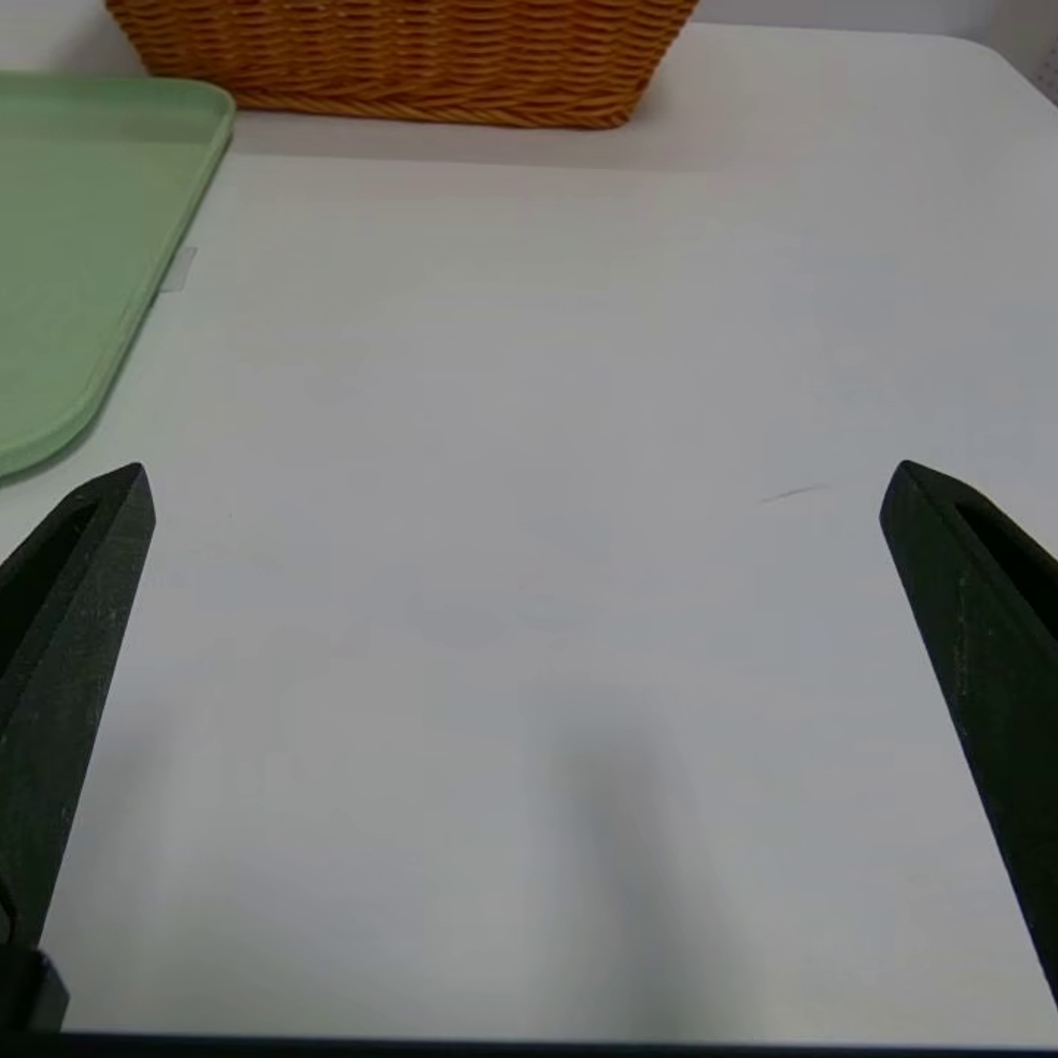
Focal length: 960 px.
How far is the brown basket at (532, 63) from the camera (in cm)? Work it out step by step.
True span ≈ 23.0 cm
Edge pixels: (144, 63), (657, 63)
Apparent span = 657 − 144 = 513 px
Depth = focal length × true span ÷ apparent span = 960 × 23.0 ÷ 513 = 43.0 cm
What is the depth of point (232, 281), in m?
0.341
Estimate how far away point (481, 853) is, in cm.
18.7
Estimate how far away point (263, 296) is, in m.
0.335
